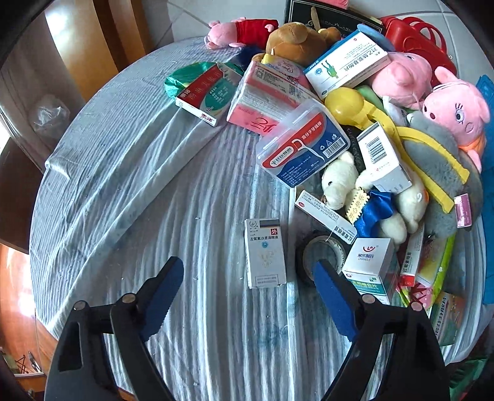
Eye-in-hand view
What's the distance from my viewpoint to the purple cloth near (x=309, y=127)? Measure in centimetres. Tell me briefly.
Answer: This image doesn't seem to have a purple cloth in it.
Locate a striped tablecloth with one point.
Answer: (x=139, y=173)
